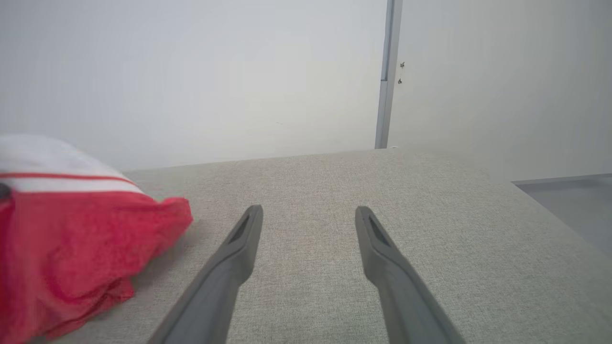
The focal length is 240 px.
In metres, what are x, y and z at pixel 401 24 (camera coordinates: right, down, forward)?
(0.229, -0.350, 0.565)

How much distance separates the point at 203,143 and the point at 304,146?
0.252m

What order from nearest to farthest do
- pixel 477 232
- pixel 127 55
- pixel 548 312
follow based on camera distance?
pixel 548 312 < pixel 477 232 < pixel 127 55

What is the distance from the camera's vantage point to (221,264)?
0.258 ft

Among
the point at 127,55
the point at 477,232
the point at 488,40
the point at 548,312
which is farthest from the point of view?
the point at 488,40

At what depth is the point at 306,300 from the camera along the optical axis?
199 millimetres

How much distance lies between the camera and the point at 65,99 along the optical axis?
514 millimetres

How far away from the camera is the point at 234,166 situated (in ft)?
1.347

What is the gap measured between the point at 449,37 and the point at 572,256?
0.565 metres

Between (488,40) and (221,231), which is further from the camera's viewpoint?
(488,40)

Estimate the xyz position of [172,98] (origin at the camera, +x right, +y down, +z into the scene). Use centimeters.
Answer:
(-30.2, -16.3, 53.7)

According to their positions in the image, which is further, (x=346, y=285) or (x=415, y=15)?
(x=415, y=15)

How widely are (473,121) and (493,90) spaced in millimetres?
95

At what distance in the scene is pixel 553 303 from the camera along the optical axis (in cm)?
18.4

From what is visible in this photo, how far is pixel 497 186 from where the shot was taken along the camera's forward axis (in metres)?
0.327

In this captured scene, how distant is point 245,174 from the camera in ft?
1.236

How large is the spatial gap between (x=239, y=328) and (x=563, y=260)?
0.996 ft

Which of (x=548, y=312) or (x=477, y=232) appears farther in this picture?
(x=477, y=232)

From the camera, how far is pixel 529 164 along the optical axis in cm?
78.1

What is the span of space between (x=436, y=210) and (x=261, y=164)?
10.68 inches

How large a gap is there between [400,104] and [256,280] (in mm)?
607

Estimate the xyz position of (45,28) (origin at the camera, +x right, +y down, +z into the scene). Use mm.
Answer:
(-521, -284, 443)

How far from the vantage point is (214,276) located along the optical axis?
2.93 inches
